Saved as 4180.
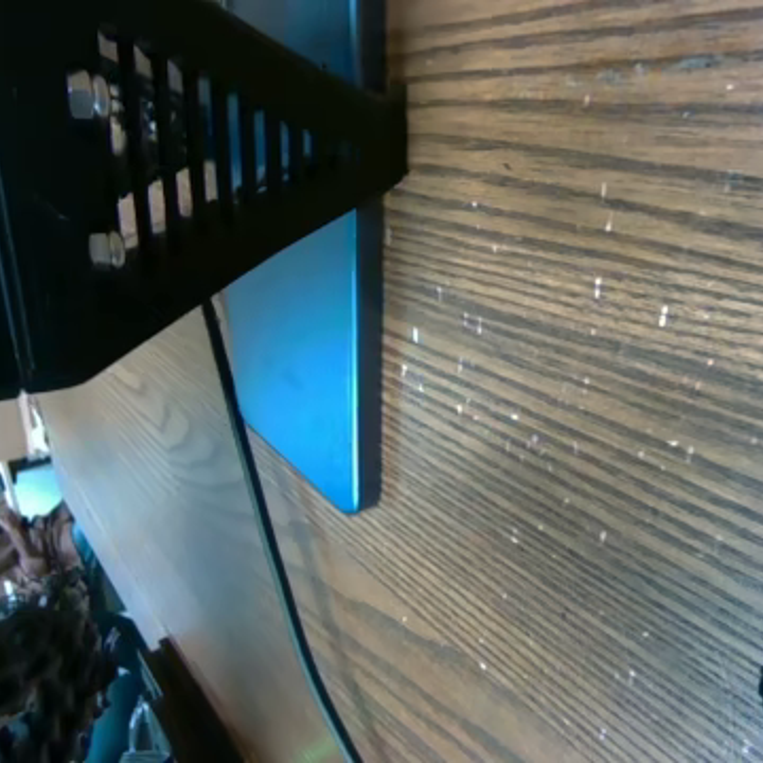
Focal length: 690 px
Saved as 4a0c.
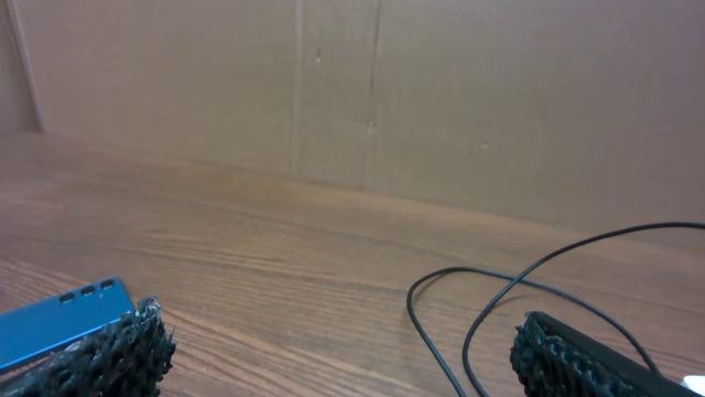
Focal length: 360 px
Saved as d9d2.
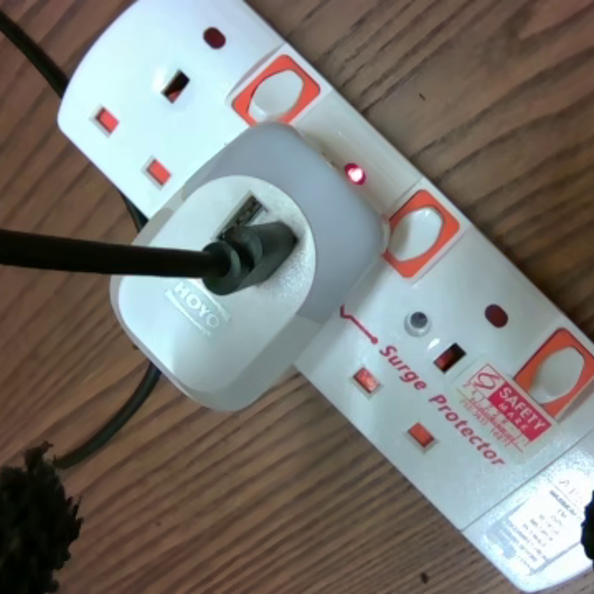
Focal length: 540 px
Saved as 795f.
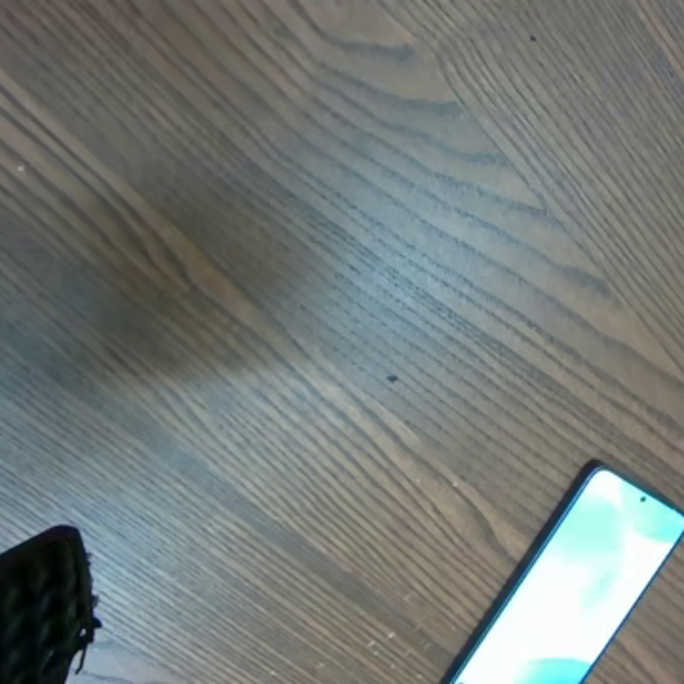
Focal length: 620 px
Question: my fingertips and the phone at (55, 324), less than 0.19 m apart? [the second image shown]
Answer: No.

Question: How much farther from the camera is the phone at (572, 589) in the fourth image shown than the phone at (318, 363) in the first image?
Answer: 0.158 m.

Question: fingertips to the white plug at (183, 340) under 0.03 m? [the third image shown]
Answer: No.

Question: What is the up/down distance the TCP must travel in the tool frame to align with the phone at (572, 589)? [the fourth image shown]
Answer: 0.199 m down.

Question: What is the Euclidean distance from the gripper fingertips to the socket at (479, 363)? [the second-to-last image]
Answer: 0.065 m.

